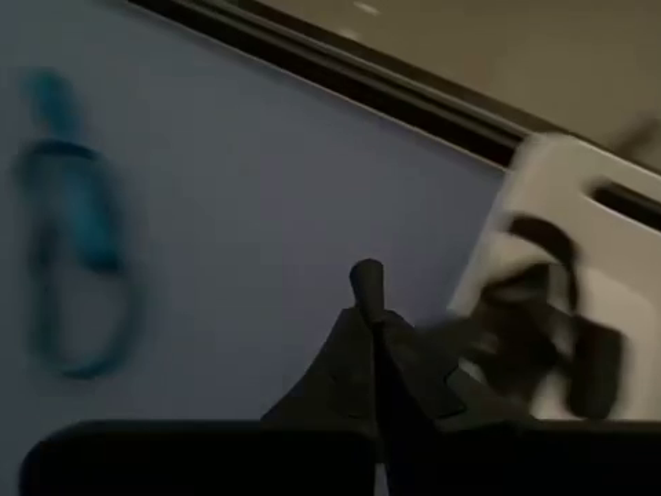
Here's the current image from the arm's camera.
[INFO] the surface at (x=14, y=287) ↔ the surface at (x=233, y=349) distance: 13.0 cm.
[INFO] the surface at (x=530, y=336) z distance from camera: 23.7 cm.
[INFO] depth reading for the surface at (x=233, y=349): 24.6 cm.
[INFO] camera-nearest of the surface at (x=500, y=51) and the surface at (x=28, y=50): The surface at (x=28, y=50).
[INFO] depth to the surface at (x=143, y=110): 31.7 cm.
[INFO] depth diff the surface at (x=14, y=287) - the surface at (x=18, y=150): -4.2 cm.
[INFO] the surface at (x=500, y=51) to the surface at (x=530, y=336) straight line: 134.1 cm.
